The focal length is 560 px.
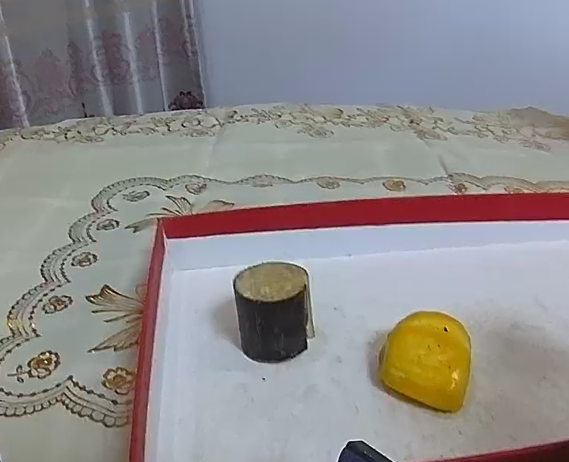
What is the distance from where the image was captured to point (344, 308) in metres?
0.287

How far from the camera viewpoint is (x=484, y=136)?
22.51 inches

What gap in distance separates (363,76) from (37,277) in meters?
1.071

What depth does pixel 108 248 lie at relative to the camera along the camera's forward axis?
35.4 cm

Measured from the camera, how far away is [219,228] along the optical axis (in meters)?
0.321

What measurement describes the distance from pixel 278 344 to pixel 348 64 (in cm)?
111.7

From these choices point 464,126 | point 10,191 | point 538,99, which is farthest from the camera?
point 538,99

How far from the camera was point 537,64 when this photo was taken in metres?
1.133

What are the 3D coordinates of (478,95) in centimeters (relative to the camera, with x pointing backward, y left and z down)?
(-120.5, -45.0, -31.5)

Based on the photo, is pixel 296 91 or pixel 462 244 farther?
pixel 296 91

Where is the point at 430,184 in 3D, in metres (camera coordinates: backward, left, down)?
(-0.439, -0.117, -0.039)

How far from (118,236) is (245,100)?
41.70 inches

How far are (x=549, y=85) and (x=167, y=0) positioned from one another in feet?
2.971

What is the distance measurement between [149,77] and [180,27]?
15.4 cm

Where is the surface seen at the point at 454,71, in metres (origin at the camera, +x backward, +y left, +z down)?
(-1.196, -0.391, -0.363)

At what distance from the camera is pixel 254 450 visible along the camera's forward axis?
204mm

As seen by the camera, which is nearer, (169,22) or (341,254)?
(341,254)

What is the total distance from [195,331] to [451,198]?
17.7 cm

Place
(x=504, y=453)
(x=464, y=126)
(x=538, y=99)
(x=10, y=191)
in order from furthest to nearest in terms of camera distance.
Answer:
(x=538, y=99) → (x=464, y=126) → (x=10, y=191) → (x=504, y=453)

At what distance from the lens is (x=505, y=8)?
109.8cm

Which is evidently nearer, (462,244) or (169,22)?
(462,244)

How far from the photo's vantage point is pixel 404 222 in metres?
0.336

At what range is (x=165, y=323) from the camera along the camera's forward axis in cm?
27.3
